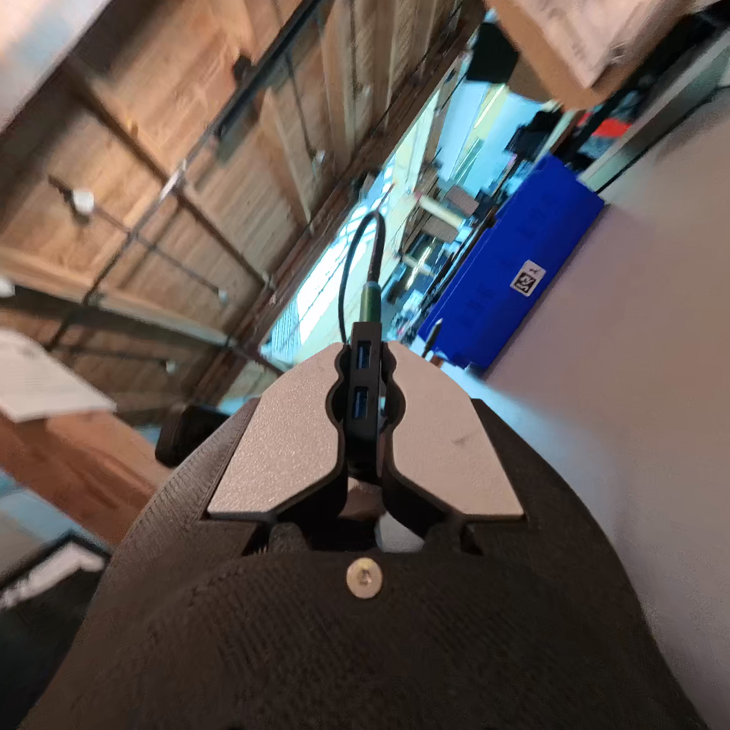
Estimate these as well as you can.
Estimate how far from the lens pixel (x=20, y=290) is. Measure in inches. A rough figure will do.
90 inches
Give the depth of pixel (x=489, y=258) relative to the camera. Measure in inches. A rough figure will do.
16 inches
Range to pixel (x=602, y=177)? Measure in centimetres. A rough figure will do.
49 centimetres
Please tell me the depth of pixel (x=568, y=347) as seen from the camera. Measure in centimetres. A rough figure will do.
27 centimetres
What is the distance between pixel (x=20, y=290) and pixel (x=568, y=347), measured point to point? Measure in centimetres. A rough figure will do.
344 centimetres
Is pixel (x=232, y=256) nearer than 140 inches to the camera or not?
no
